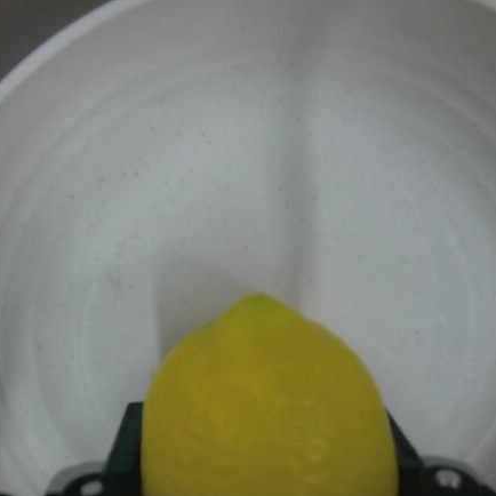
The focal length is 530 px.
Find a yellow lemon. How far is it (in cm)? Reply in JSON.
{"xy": [265, 414], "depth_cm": 11.2}
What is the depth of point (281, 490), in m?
0.106
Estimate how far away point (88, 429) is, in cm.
15.6
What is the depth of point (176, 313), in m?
0.150
